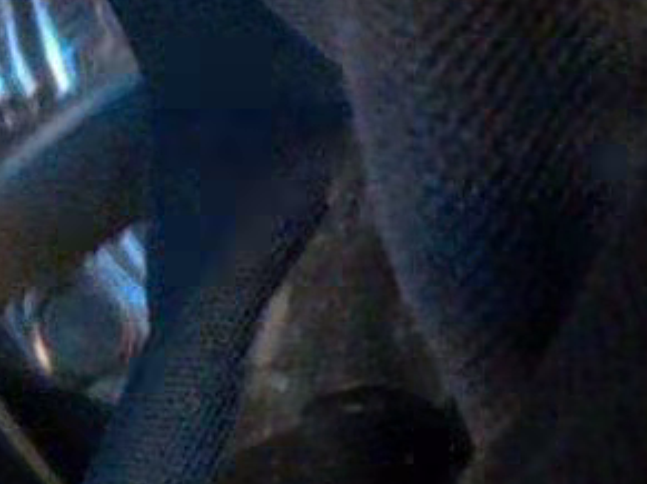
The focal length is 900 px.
Prompt: What's the distance from my viewpoint to the surface at column 476, row 416? (Unit: inches) Leave out the unit.
Response: 2.7

Prompt: Estimate the camera's range to the surface at column 470, row 229. (Unit: inches) Leave out the unit.
Response: 2.4

Prompt: How far is the surface at column 412, row 209 to the surface at column 476, row 416? (Unit: inches) Leave out the unit.
Response: 0.7

Prompt: I want to know how far the surface at column 412, row 209 is from the camera. (Unit: inches) Leave out the unit.
Response: 2.4

Prompt: Could you estimate how far the surface at column 370, row 338 is from the camera? (Unit: inches) Leave out the unit.
Response: 2.7

